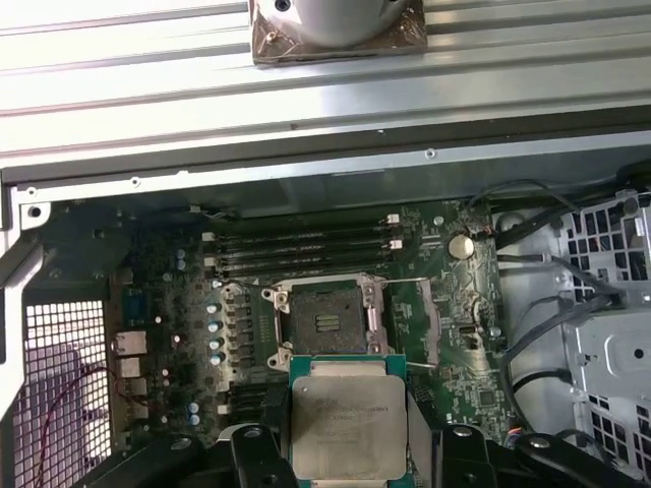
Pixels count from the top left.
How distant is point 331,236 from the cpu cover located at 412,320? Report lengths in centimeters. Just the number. 9.5
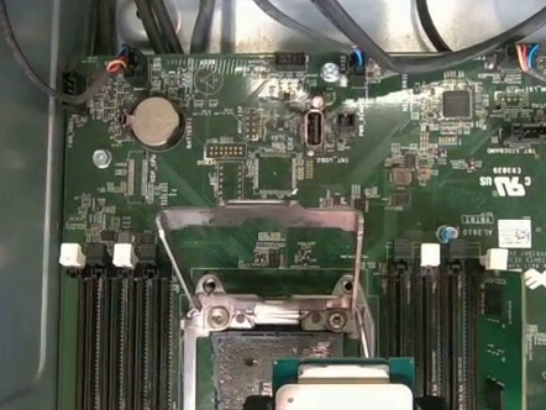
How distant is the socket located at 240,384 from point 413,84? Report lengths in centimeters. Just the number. 13.9
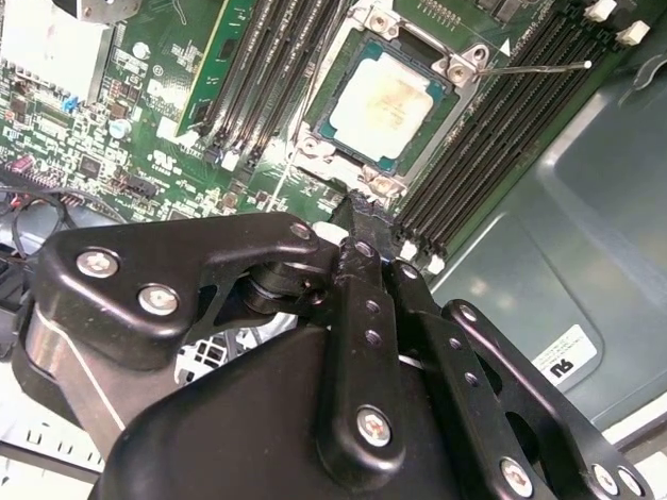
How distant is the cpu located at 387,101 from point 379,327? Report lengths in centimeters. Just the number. 15.7
